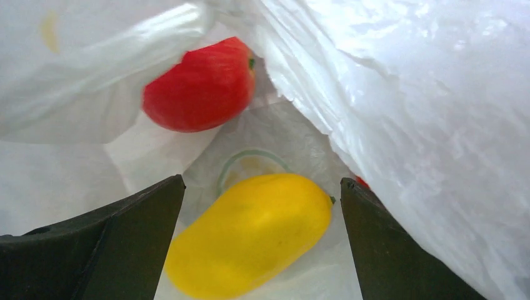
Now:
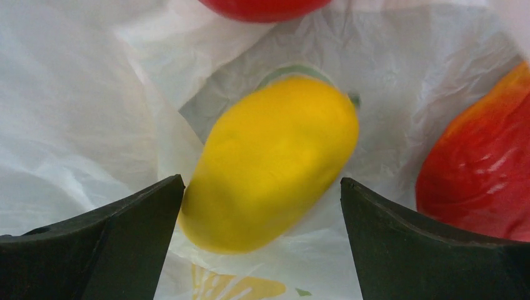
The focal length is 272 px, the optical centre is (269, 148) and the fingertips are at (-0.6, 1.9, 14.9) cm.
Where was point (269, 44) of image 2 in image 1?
[221, 141]
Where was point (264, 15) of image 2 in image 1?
[207, 124]
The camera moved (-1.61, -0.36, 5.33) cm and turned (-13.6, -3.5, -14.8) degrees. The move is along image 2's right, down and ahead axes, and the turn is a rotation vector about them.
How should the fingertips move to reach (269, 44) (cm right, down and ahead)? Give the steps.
In image 1: (221, 141)
Lens distortion: small
Without the rotation = (221, 141) rotated by (13.6, 3.5, 14.8) degrees = (248, 65)
Disparity in x = 248 - 269 = -21 px
Pixels from centre = 248 - 269 = -21 px
Depth = (focal length · move right - pixels from centre · move ahead) / disparity = (272 · (-1.61) - (-21) · 5.33) / (-21) = (-437.92 - (-111.93)) / (-21) = -325.99 / (-21) = 15.5 cm
Right of the camera = (x - centre x) · depth / focal length = (269 - 269) · 15.5 / 272 = 0.0 cm
Down from the camera = (y - centre y) · depth / focal length = (44 - 148) · 15.5 / 272 = -5.9 cm
Offset = (right, down, depth) - fingertips = (0.0, -5.9, 15.5) - (-0.6, 1.9, 14.9) = (0.6, -7.8, 0.6) cm
Would closing now pinch that exact spot? no
